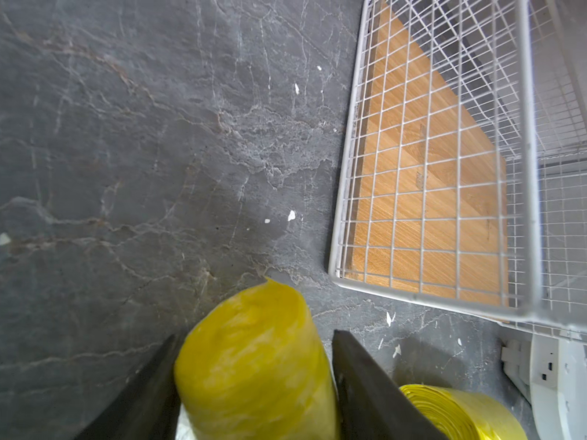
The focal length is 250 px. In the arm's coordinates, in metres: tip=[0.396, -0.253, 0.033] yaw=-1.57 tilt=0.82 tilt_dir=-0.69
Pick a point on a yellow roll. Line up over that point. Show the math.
Yellow roll: at (251, 365)
Going straight down, the gripper lands at: (258, 350)
Error right in the picture ≈ -0.016 m
Error up in the picture ≈ 0.005 m, after correcting for the viewing angle (in raw pixels, the point is below the landing spot)
Picture right, in the arm's axes = (cos(yaw), sin(yaw)) = (cos(-1.57), sin(-1.57)) = (0.001, -1.000)
Picture up, in the arm's axes = (-sin(yaw), cos(yaw)) = (1.000, 0.001)
Move = error right × picture right + error up × picture up = -0.016 × (0.001, -1.000) + 0.005 × (1.000, 0.001) = (0.005, 0.016) m
Target = tip + move = (0.396, -0.253) + (0.005, 0.016) = (0.401, -0.237) m
Length of the move = √(0.005² + 0.016²) = 0.017 m
Lined up before the move (within 0.02 m)? 0.017 < 0.02, so yes
